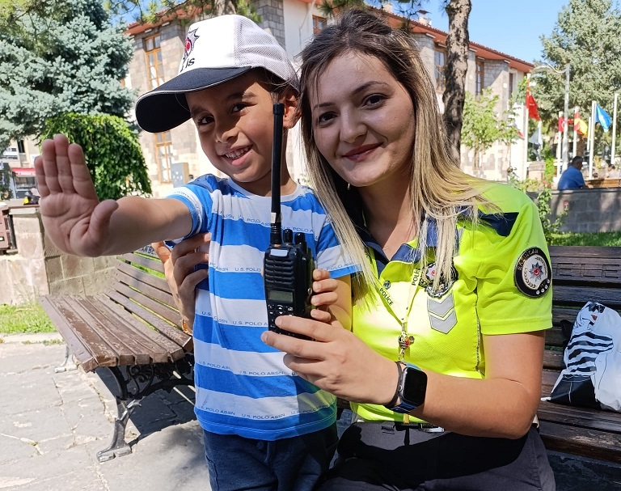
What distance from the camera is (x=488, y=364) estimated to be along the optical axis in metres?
1.29

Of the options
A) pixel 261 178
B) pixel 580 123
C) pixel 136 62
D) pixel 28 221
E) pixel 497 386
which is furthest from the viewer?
pixel 580 123

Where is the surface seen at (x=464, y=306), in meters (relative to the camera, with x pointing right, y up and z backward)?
(0.43, -0.17, -1.35)

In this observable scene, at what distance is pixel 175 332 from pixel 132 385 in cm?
123

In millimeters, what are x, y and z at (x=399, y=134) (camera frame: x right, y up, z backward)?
(251, 314, -1368)

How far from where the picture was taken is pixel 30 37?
6.19 m

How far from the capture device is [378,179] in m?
1.38

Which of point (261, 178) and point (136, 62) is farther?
point (136, 62)

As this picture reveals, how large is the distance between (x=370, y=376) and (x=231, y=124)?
32.8 inches

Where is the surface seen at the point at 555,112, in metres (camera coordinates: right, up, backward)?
(17.37, 9.39, -34.16)

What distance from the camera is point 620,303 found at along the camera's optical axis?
2.35 m

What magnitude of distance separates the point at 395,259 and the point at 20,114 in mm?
14472

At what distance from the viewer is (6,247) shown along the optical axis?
6.67 metres

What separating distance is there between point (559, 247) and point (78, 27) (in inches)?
520

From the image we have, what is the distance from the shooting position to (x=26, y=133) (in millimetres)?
13695

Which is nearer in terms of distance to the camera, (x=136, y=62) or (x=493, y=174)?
(x=136, y=62)

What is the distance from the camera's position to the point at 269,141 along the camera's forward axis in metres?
1.47

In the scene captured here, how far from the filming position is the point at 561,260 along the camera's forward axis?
8.57 feet

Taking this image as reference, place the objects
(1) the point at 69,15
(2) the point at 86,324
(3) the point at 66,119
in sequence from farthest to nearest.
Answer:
(1) the point at 69,15
(3) the point at 66,119
(2) the point at 86,324

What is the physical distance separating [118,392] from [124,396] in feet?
0.39

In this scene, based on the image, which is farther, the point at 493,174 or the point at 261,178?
the point at 493,174

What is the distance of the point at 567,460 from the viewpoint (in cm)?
272

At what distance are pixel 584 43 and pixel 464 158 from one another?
58.3 feet
